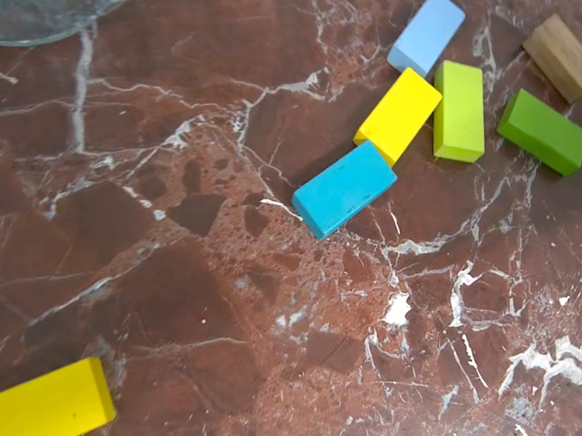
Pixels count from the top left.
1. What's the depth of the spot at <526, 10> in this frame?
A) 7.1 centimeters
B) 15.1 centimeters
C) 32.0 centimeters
C) 32.0 centimeters
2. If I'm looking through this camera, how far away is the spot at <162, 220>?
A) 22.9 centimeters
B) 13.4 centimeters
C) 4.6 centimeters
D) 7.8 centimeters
A) 22.9 centimeters
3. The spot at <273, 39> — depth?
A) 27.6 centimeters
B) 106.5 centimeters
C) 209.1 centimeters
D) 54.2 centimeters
A) 27.6 centimeters
